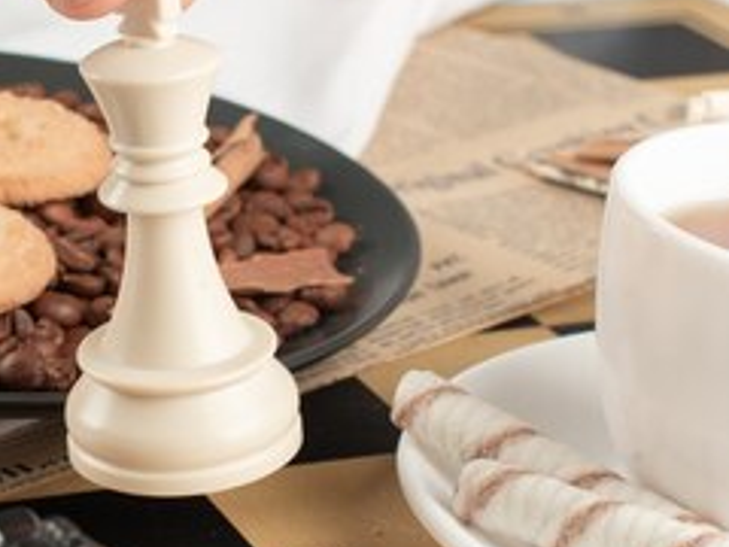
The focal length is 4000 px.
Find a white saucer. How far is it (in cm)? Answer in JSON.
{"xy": [548, 408], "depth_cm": 71.9}
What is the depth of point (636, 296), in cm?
65.6
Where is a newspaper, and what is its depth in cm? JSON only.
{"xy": [457, 217], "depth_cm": 88.8}
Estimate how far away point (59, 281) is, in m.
0.759
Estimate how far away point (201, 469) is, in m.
0.669
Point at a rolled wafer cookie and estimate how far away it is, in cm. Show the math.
Location: (499, 439)
Opposite edges: (393, 399), (687, 515)
Apparent size = √((687 - 393)² + (515 - 399)²) = 316 px
Actual size ≈ 5.4 cm
Distance from the camera = focal length × actual size / apparent size = 4000 × 5.4 / 316 = 68.4 cm
